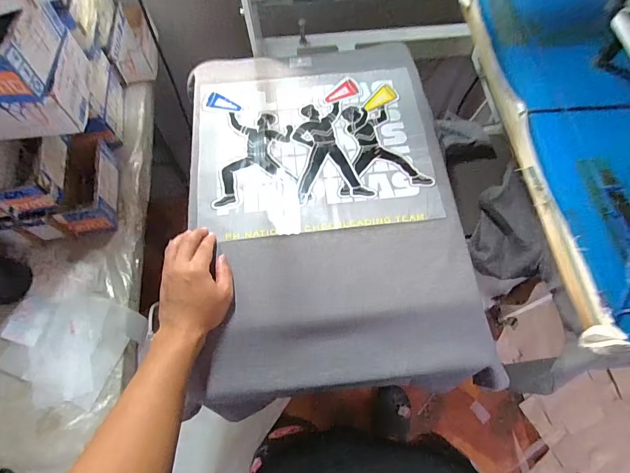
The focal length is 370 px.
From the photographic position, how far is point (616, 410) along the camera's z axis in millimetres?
1271

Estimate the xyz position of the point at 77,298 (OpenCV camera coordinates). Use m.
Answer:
(-0.426, 0.112, 0.671)

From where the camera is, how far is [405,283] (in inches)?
20.25

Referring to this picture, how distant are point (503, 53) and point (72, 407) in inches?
33.95

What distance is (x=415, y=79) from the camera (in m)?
0.683

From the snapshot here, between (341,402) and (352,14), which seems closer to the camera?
(352,14)

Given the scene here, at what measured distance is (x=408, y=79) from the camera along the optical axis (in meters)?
0.679

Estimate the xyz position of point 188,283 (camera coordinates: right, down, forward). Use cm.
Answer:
(-15.8, 5.9, 46.4)

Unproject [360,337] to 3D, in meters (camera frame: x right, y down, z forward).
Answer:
(0.062, 0.137, 0.496)

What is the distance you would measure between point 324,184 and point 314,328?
0.229 m

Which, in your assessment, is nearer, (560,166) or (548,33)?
(560,166)

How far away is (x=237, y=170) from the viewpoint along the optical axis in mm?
605

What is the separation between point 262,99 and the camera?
0.675m

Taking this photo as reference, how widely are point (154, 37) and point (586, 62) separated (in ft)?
2.939

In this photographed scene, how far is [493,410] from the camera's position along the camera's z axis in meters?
1.273

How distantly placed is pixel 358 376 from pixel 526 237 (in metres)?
0.369

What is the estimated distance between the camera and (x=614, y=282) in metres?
0.381

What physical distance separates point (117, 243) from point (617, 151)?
803mm

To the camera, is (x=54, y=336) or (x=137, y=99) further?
(x=137, y=99)

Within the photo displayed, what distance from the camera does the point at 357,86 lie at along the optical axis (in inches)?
26.77

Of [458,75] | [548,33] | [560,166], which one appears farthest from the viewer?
[458,75]

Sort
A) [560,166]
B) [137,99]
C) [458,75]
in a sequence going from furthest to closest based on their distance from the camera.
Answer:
1. [458,75]
2. [137,99]
3. [560,166]

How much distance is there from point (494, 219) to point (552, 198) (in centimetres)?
20.0
